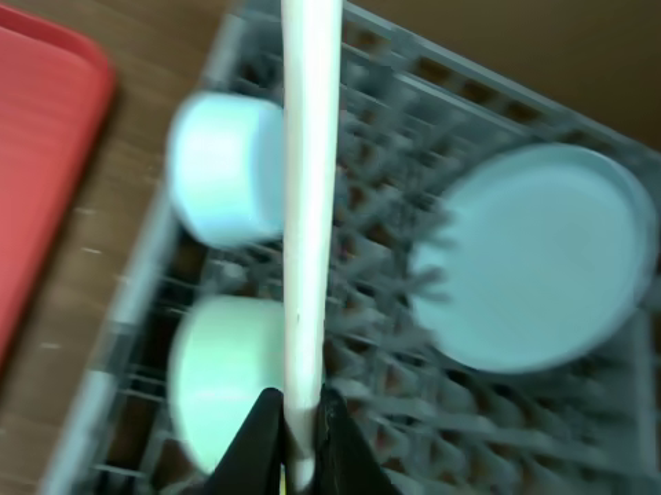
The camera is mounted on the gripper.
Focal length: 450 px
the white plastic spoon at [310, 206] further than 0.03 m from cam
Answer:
yep
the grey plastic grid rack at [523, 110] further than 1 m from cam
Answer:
nope
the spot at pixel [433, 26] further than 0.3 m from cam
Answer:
yep
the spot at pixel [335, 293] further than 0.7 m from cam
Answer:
nope
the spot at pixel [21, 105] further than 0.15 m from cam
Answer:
yep
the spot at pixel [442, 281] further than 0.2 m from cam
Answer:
yep
